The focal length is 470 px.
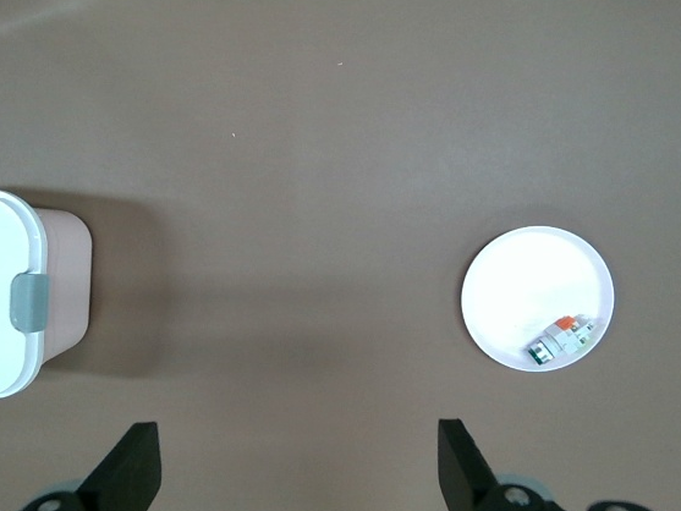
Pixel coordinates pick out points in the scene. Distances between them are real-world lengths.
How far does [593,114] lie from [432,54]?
0.697ft

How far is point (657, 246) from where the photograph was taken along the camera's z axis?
592 millimetres

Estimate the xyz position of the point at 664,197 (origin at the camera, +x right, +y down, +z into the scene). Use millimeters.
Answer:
(399, -71, 587)

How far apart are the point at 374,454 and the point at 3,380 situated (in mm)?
466

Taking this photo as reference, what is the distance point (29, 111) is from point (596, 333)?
816 millimetres

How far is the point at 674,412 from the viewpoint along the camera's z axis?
1.990ft

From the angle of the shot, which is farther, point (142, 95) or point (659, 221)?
point (142, 95)

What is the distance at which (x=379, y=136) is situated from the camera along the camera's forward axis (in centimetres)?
61.3

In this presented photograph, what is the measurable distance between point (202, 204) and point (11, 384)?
12.09 inches

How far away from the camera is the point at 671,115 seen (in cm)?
57.9

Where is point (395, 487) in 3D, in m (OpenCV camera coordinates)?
(0.076, 0.320, 0.649)

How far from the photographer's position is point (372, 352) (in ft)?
2.09

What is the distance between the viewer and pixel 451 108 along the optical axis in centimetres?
60.2

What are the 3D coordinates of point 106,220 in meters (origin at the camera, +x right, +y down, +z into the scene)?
(-0.329, -0.049, 0.658)

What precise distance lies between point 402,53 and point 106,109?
408mm

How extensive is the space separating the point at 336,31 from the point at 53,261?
0.45 meters

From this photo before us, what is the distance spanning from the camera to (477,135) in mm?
602

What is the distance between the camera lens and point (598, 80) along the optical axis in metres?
0.58

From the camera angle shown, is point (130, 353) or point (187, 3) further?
point (130, 353)

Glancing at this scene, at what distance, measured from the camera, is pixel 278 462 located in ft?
2.17

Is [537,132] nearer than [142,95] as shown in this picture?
Yes
